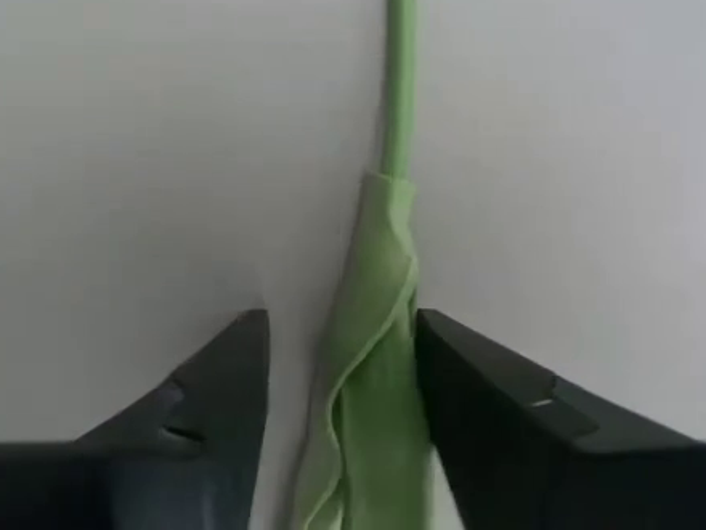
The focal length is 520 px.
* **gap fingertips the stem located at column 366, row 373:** 0.6 inches
